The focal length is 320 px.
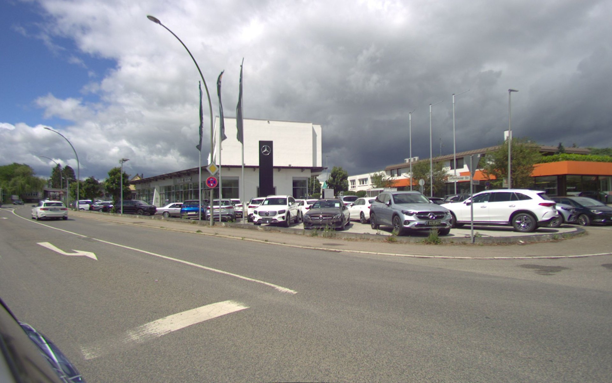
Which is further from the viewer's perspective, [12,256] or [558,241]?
[558,241]

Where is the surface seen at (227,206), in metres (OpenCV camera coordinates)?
(-4.79, 1.05, 20.67)

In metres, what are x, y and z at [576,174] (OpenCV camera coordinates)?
(28.66, -1.62, 33.12)

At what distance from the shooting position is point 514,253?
8.53 metres

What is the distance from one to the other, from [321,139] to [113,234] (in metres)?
30.8

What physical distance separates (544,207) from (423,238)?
16.9 feet

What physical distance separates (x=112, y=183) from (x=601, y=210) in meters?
39.8

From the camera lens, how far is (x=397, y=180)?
55866 mm

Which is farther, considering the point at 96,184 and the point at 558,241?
the point at 96,184

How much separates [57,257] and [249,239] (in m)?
5.91

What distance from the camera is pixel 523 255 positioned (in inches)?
332

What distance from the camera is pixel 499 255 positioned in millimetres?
8423

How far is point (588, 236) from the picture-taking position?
37.2ft

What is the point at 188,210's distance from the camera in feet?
76.0

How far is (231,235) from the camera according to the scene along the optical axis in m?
13.8

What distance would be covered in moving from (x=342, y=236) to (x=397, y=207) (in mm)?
2234

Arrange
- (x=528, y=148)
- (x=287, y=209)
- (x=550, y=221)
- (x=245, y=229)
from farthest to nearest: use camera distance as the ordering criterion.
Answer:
1. (x=528, y=148)
2. (x=287, y=209)
3. (x=245, y=229)
4. (x=550, y=221)

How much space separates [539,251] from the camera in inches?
351

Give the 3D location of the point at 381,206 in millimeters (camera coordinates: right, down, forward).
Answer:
(3291, 646, 13019)

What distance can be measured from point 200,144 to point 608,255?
2022 cm

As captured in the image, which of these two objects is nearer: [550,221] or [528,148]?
[550,221]

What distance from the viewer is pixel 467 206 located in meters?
13.6

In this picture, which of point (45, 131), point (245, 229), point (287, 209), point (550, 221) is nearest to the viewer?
point (550, 221)
